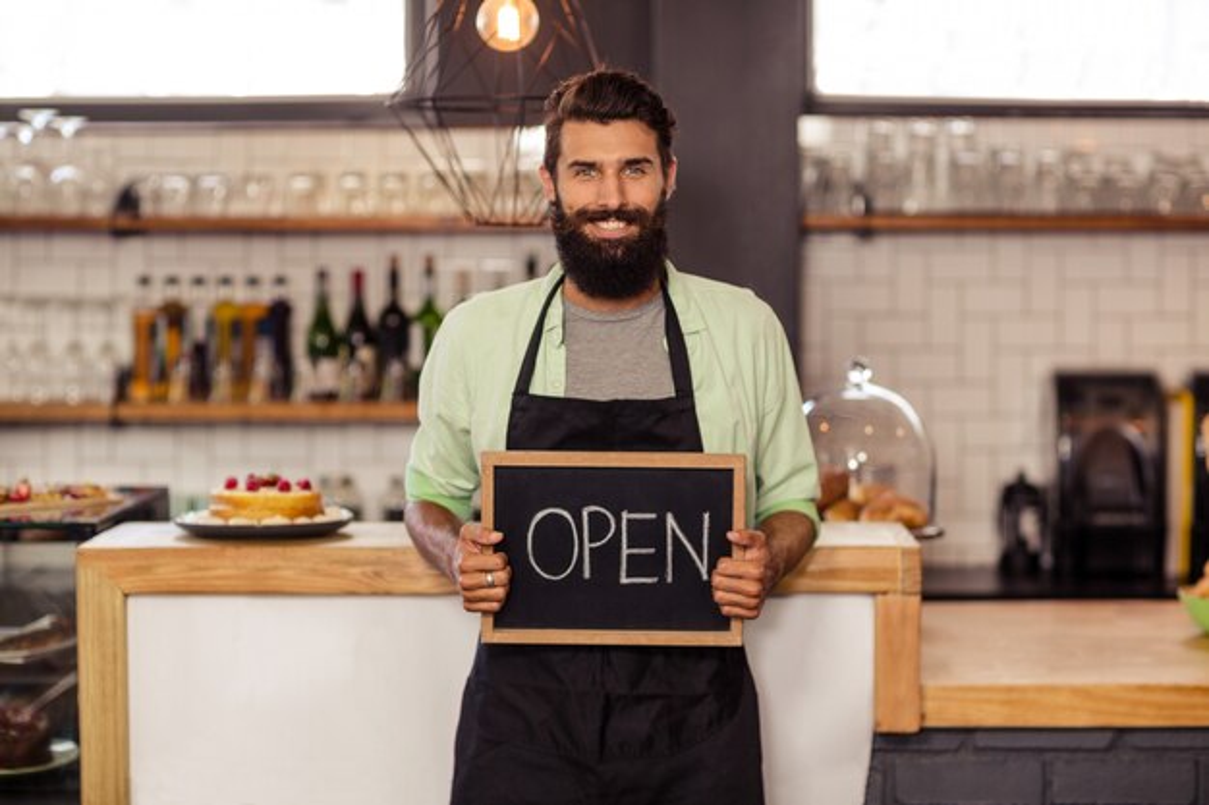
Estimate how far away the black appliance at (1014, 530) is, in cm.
521.9
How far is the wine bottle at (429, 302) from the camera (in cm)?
539.8
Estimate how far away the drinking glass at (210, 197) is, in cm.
523.8
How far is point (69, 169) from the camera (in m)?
5.242
